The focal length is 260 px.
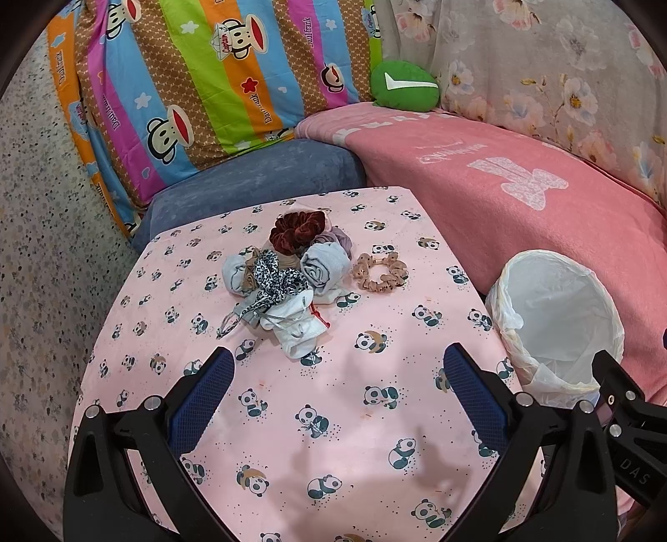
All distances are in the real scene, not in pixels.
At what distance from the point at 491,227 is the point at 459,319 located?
0.26 m

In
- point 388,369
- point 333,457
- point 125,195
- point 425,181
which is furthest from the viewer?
point 125,195

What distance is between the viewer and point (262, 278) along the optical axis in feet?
0.94

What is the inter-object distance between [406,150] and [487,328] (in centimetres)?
51.0

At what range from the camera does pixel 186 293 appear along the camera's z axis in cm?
37.7

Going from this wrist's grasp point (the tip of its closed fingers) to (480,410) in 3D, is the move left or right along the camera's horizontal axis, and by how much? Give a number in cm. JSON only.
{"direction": "right", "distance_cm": 5.1}

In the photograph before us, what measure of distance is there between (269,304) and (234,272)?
8.1 cm

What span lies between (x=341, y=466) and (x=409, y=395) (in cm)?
10.0

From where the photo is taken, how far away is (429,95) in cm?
98.1

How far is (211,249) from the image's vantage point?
459mm

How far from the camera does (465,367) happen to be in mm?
89

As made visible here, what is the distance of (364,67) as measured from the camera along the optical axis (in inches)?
37.56

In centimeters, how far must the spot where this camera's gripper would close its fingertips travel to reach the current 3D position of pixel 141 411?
9.9

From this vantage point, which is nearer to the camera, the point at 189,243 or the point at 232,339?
the point at 232,339

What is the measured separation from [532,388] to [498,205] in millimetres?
344

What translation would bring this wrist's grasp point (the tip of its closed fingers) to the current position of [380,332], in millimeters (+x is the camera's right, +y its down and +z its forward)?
(48, 34, 161)

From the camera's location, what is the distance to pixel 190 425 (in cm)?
6.6

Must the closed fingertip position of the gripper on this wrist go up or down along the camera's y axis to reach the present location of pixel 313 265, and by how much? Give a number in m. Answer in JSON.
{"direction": "up", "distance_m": 0.044}

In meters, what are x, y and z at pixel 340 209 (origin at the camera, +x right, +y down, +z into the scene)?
(0.002, -0.127, 0.496)

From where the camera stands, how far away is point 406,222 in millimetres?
443

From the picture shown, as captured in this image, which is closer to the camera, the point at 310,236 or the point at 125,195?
the point at 310,236

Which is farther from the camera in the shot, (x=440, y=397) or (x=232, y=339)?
(x=232, y=339)

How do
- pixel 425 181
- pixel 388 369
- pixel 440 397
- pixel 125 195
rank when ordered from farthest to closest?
pixel 125 195
pixel 425 181
pixel 388 369
pixel 440 397

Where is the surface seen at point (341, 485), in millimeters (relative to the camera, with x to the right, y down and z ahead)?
(2, 194, 175)

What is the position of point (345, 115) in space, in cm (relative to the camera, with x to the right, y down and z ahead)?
(2.5, -67.7, 95.6)

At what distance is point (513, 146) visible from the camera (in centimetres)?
61.6

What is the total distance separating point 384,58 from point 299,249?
128.2 centimetres
